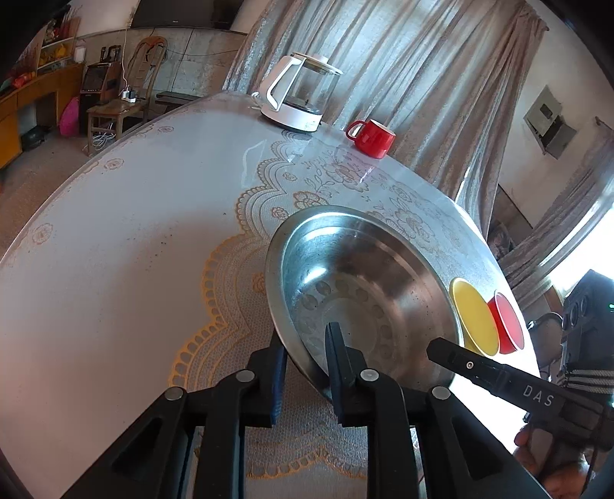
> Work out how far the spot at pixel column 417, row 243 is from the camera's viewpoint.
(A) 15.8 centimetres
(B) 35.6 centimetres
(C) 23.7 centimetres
B
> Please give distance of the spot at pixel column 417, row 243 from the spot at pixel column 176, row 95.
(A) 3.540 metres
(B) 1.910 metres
B
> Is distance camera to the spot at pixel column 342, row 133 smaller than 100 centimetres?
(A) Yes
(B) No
A
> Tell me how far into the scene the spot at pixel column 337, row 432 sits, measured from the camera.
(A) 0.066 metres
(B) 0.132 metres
B
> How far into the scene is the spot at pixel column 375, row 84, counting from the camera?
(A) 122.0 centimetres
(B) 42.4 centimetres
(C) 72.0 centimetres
A
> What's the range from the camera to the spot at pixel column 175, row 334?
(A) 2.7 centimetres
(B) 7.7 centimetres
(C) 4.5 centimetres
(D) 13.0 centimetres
D
